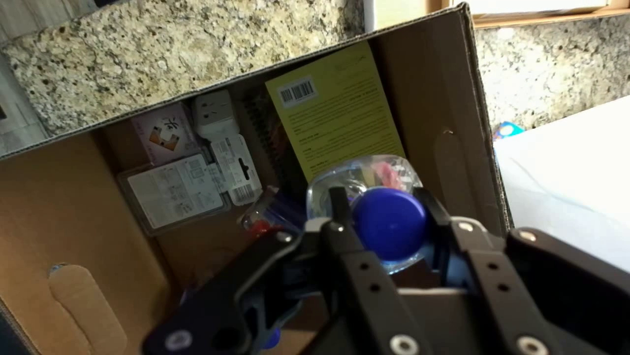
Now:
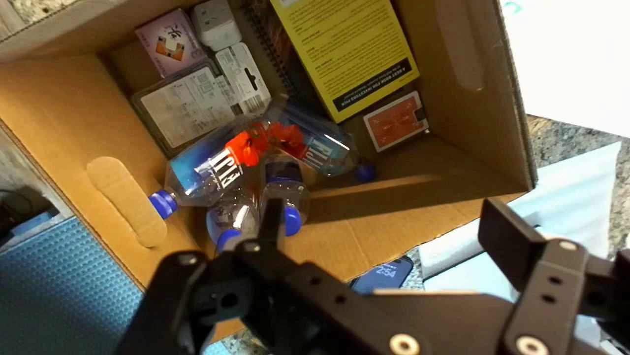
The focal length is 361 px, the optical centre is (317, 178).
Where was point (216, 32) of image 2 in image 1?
[214, 127]
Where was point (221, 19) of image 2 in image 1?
[221, 115]
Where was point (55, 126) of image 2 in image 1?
[22, 233]
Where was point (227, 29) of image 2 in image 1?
[225, 124]
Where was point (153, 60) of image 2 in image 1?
[145, 147]
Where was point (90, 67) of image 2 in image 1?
[79, 149]
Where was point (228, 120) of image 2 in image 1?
[215, 206]
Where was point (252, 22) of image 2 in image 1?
[252, 115]
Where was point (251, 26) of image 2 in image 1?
[250, 118]
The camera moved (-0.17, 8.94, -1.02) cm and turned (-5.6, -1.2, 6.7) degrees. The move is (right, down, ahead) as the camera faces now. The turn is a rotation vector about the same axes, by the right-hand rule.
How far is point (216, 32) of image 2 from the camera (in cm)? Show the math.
In image 1: (214, 127)
Lens distortion: small
Corrected for the turn = (214, 127) rotated by (5.6, 1.2, -6.7) degrees = (213, 103)
Disparity in y = 103 - 32 = 71 px
Pixels from centre = 103 - 178 = -75 px
Depth = (focal length × move down - pixels from centre × move ahead) / disparity = (361 × 8.94 - (-75) × (-1.02)) / 71 = (3227.34 - 76.5) / 71 = 3150.84 / 71 = 44.4 cm
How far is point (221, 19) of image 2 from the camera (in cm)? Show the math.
In image 1: (221, 115)
Lens distortion: small
Corrected for the turn = (221, 115) rotated by (5.6, 1.2, -6.7) degrees = (218, 90)
Disparity in y = 90 - 19 = 71 px
Pixels from centre = 90 - 178 = -88 px
Depth = (focal length × move down - pixels from centre × move ahead) / disparity = (361 × 8.94 - (-88) × (-1.02)) / 71 = (3227.34 - 89.76) / 71 = 3137.58 / 71 = 44.2 cm
